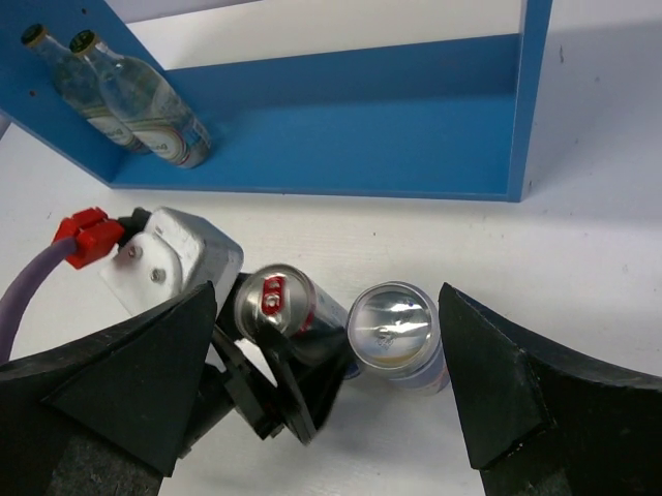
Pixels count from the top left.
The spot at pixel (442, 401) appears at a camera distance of 32 cm.
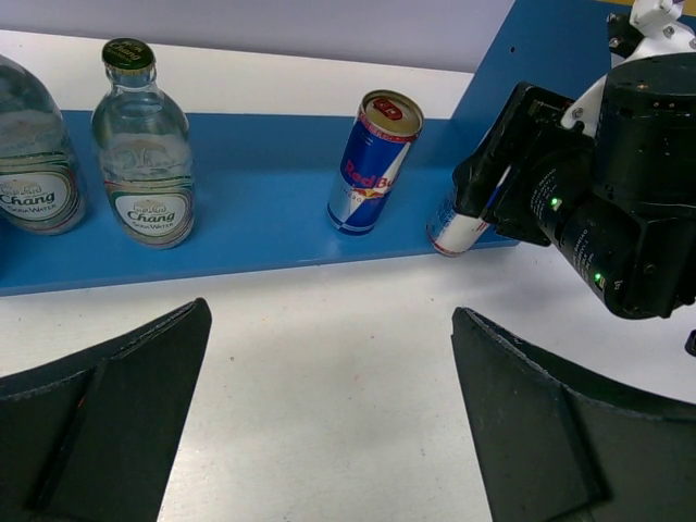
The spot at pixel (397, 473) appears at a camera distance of 33 cm.
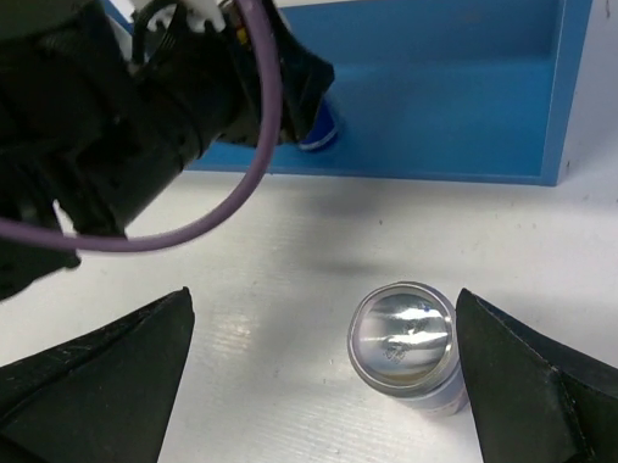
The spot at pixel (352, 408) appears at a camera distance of 33 cm.
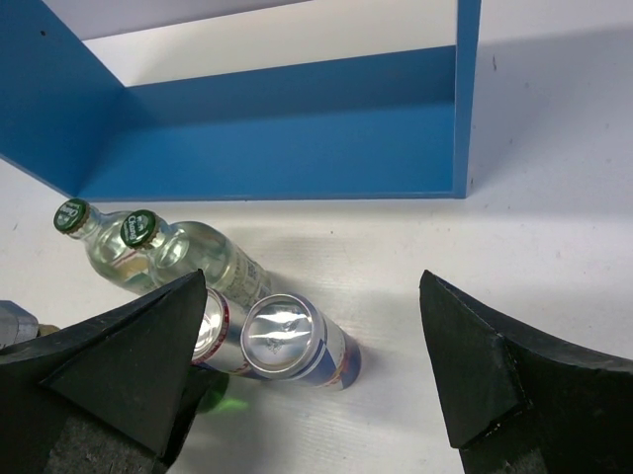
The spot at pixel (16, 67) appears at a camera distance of 44 cm.
